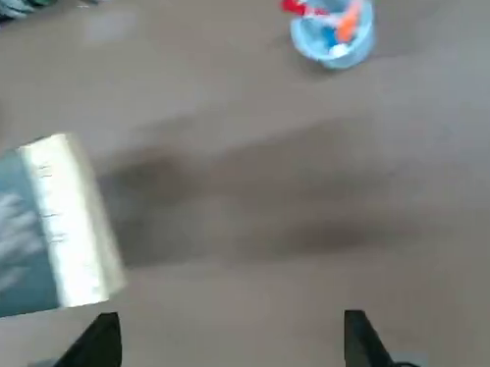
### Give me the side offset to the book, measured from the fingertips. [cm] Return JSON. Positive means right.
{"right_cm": -23.5}

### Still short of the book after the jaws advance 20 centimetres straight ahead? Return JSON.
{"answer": true}

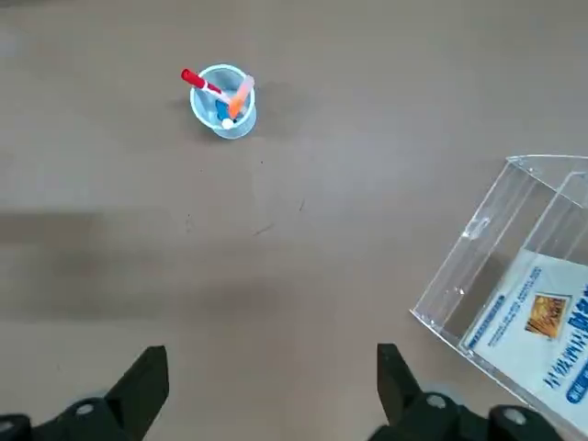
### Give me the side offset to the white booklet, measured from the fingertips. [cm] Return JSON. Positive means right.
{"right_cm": 31.4}

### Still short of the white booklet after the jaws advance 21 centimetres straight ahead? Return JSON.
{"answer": true}

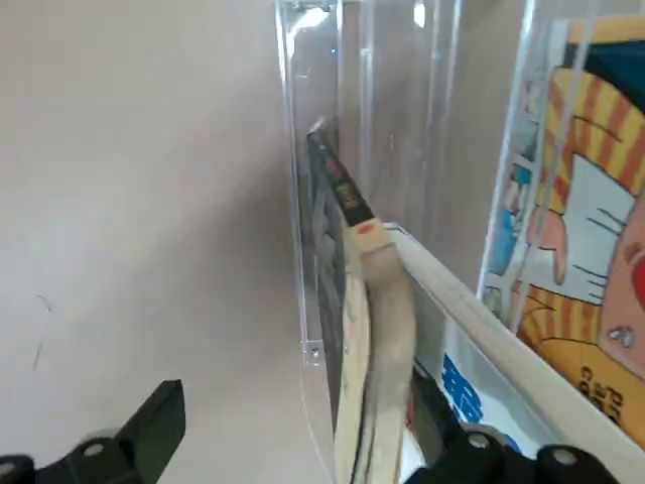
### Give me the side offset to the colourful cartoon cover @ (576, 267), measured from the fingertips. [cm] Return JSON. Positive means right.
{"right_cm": 9.1}

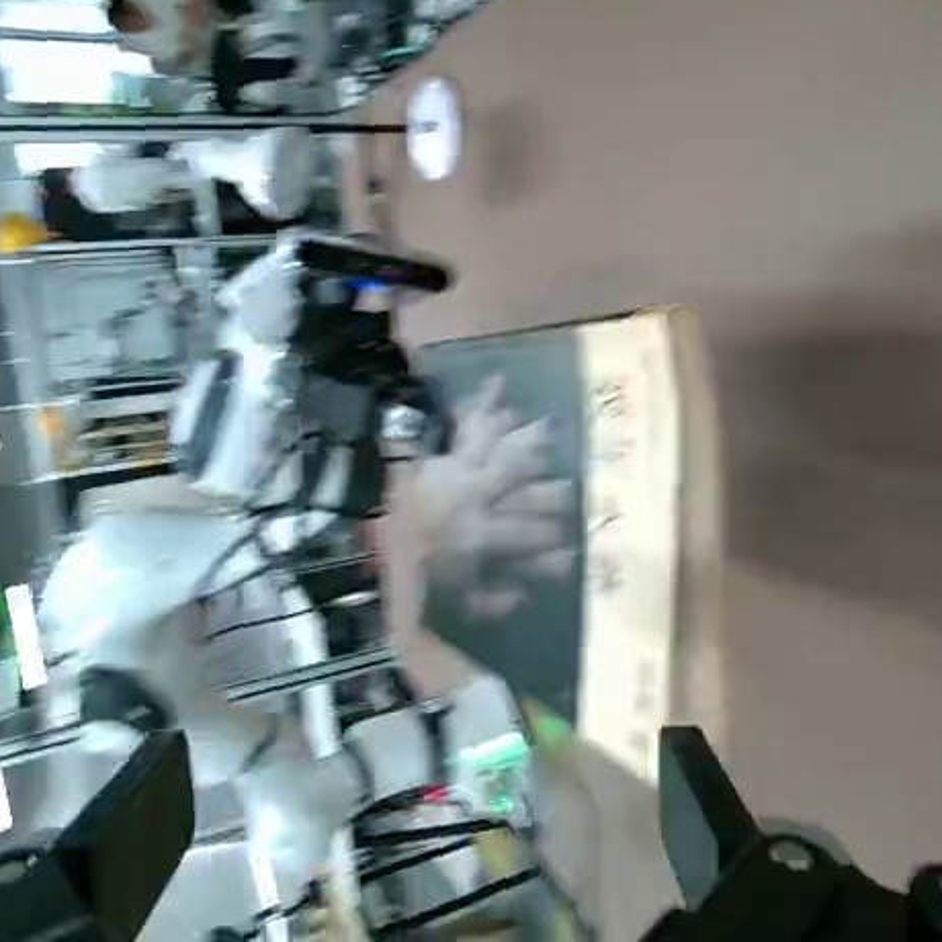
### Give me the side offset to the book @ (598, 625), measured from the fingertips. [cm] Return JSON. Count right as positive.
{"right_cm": 5.3}

